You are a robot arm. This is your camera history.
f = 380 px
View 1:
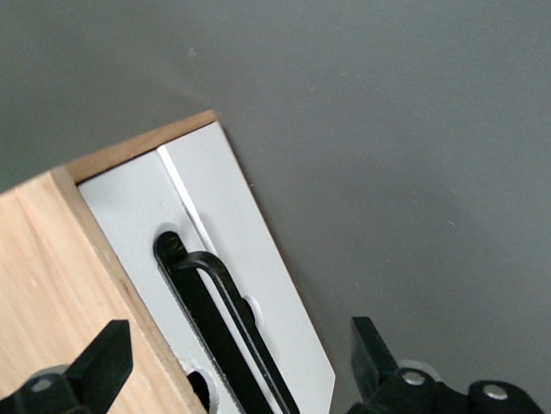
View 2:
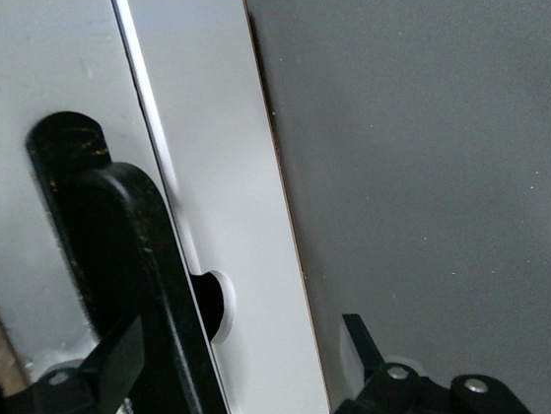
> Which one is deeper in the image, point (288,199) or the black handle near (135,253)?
point (288,199)
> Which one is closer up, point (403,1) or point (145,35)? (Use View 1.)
point (403,1)
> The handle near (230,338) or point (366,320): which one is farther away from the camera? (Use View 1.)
the handle near (230,338)
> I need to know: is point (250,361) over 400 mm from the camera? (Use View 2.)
no
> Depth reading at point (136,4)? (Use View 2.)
155 mm
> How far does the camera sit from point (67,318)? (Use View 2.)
125 mm
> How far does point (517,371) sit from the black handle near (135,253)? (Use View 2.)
256 mm
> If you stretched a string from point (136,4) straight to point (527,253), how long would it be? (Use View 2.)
245 mm
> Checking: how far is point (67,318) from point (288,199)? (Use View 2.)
183 mm
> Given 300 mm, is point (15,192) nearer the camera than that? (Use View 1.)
yes
